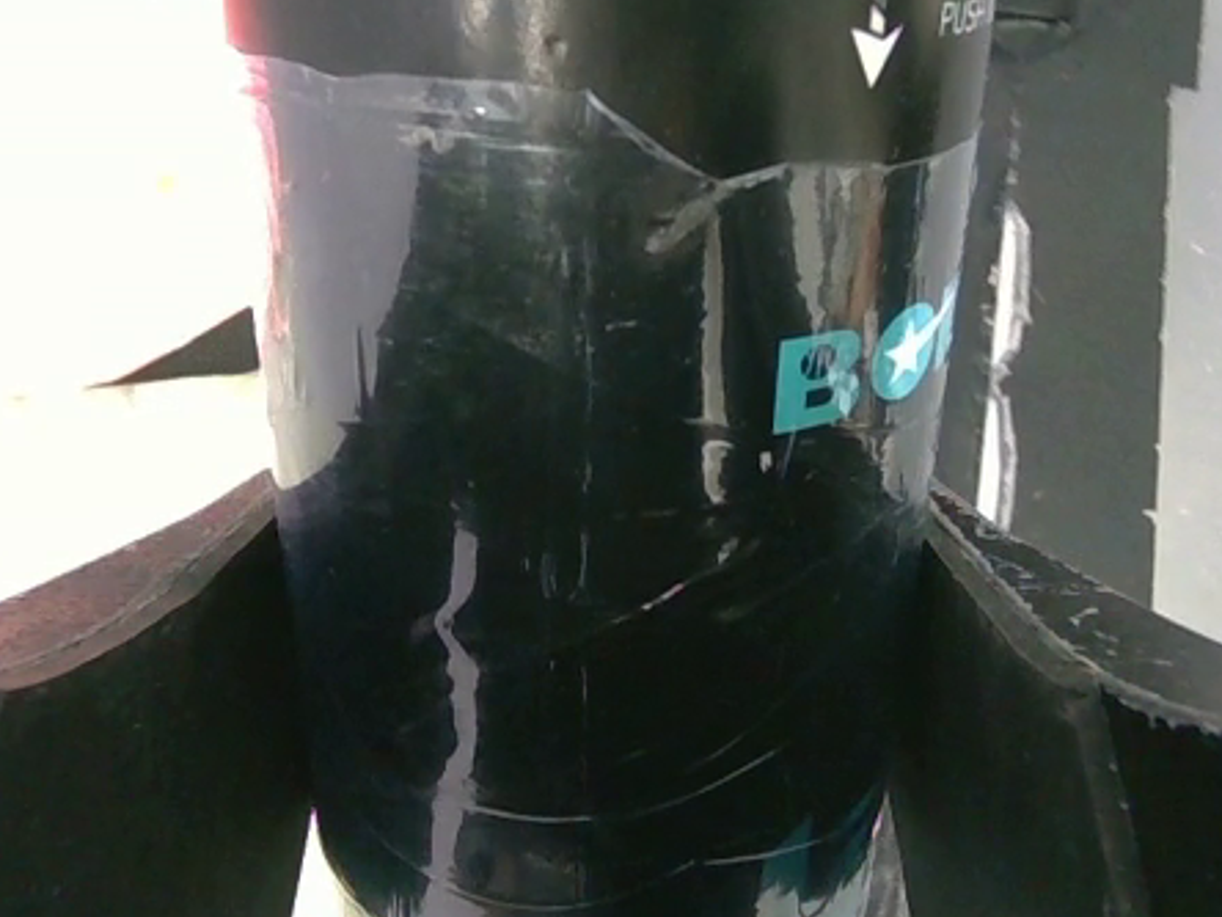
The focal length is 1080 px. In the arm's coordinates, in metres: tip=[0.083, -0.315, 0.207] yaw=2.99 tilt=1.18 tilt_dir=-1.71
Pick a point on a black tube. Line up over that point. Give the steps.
Black tube: pixel (609, 497)
Spot straight below the gripper: (616, 465)
Offset right in the picture ~ 0.004 m
Offset up in the picture ~ -0.015 m
Picture right, in the arm's axes = (cos(yaw), sin(yaw)) = (cos(2.99), sin(2.99)) = (-0.989, 0.151)
Picture up, in the arm's axes = (-sin(yaw), cos(yaw)) = (-0.151, -0.989)
Move = offset right * picture right + offset up * picture up = 0.004 * (-0.989, 0.151) + (-0.015) * (-0.151, -0.989) = (-0.002, 0.015) m
New position = tip + move = (0.083, -0.315) + (-0.002, 0.015) = (0.081, -0.300) m
Distance to move = sqrt((-0.002)**2 + 0.015**2) = 0.015 m
Lined up to begin with (within 0.02 m)? 0.015 < 0.02, so yes
